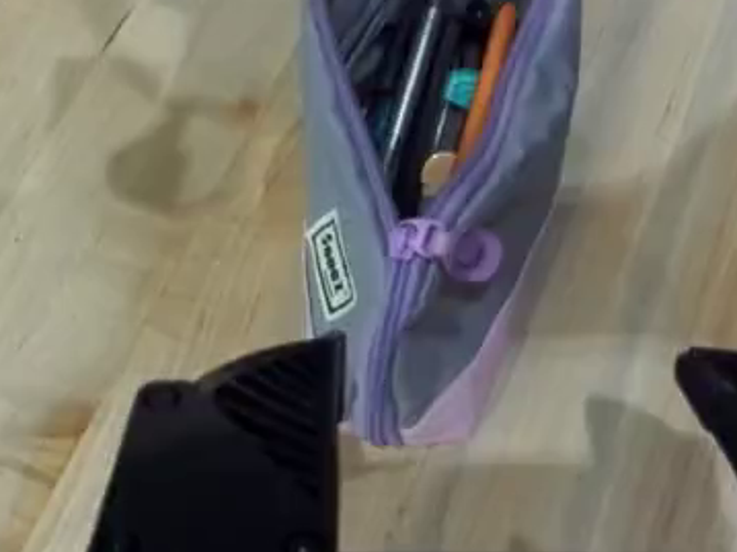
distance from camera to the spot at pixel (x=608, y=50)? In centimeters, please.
That's 38.1 centimeters.
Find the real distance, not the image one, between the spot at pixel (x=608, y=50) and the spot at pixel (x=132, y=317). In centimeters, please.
About 26.7 centimeters, straight-line.
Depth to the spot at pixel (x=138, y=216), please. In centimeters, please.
Its depth is about 35.6 centimeters.
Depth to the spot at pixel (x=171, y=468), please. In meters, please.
Maybe 0.118 meters.
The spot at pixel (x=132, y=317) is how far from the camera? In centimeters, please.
The depth is 33.9 centimeters.
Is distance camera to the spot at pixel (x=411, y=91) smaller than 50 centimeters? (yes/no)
yes
